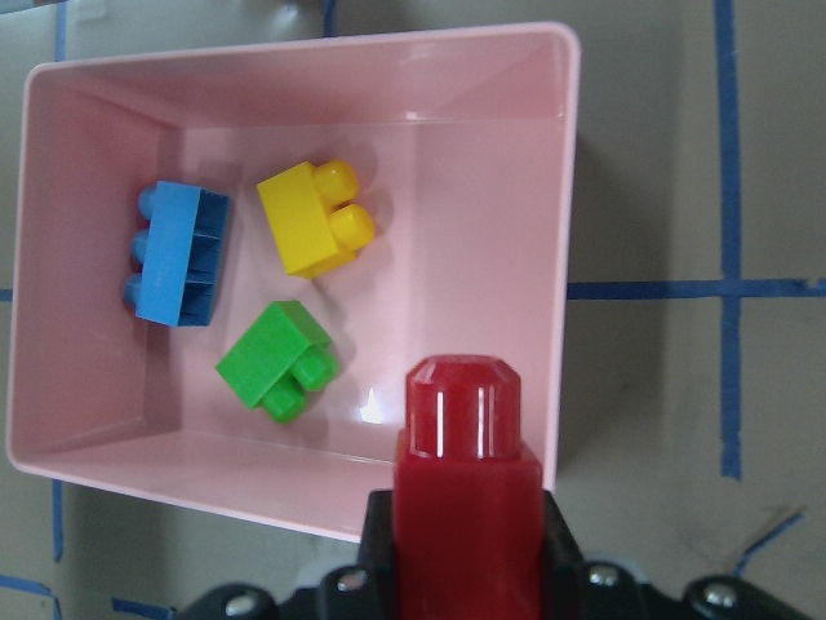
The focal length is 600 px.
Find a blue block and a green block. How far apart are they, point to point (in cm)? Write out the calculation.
Blue block: at (178, 251), depth ≈ 40.2 cm
Green block: at (279, 361), depth ≈ 37.8 cm
Difference in the image plane ≈ 10.3 cm
Depth difference = 40.2 - 37.8 = 2.4 cm
Straight-line distance = sqrt(difference in the image plane^2 + depth difference^2) = sqrt(10.3^2 + 2.4^2) = 10.6 cm
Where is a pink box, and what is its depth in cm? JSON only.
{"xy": [452, 122], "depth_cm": 37.8}
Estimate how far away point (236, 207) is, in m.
0.426
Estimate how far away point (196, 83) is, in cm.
35.2
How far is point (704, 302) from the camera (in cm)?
33.4
